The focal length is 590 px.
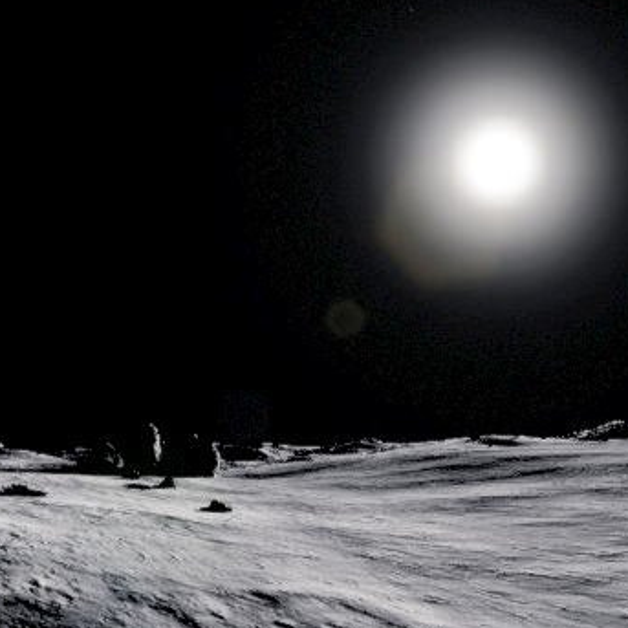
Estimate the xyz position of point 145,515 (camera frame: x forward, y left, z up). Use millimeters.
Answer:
(31918, 9543, -11627)

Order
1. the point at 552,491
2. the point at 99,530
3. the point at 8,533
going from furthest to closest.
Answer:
the point at 552,491
the point at 99,530
the point at 8,533

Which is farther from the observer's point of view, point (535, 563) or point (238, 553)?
point (535, 563)

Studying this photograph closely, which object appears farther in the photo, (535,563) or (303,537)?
(303,537)

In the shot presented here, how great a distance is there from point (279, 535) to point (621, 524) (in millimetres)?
21694

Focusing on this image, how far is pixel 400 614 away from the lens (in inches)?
681

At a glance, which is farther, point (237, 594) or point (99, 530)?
point (99, 530)

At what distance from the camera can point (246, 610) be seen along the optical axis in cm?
1654

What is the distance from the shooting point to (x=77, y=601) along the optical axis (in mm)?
15686

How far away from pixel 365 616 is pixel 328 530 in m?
17.2

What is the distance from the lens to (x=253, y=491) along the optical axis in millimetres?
67449

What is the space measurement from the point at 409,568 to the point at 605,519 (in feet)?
70.3

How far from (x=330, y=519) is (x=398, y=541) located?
1069 centimetres

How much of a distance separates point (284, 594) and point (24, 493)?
2633 centimetres

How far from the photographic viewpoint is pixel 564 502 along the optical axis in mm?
47910

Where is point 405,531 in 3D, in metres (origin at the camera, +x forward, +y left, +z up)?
(34.32, -5.46, -13.41)

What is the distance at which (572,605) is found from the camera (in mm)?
18844

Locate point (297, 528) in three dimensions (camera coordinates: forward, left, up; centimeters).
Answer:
(3356, 102, -1294)

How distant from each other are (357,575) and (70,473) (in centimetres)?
5106

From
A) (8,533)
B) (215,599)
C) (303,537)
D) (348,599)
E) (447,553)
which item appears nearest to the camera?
(215,599)

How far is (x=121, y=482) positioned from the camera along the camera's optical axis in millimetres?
58226

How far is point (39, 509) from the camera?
28593 millimetres

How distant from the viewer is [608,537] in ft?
103
